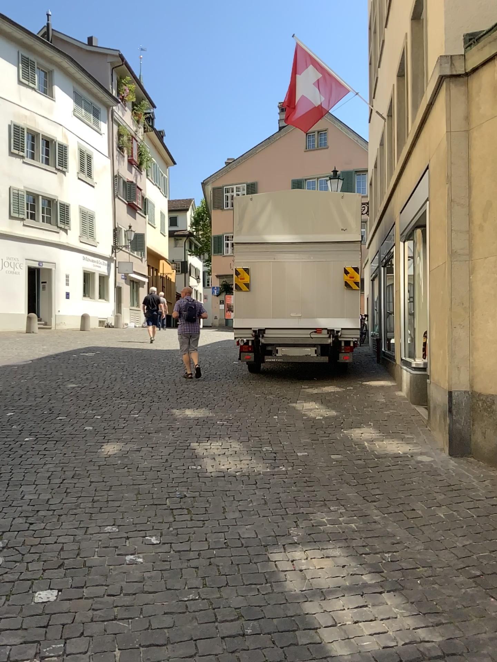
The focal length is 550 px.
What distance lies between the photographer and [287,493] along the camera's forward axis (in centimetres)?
419

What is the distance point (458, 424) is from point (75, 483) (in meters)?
3.30

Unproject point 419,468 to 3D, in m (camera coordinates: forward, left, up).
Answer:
(4.70, -1.45, -1.18)

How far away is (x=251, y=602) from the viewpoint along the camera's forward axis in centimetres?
273

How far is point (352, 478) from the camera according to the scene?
451cm

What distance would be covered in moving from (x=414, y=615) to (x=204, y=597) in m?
1.03

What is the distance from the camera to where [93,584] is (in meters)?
2.87

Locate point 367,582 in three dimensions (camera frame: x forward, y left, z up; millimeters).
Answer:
(2951, -632, -1354)

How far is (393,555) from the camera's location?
3234 mm

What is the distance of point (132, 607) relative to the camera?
2.67 meters

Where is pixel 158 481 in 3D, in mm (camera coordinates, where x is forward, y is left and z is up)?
(4430, 736, -1222)

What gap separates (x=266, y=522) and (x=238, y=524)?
0.64 ft

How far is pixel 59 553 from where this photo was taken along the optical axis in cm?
319

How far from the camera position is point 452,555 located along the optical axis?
3.23 meters

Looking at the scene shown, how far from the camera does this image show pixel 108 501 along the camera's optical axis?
398 cm
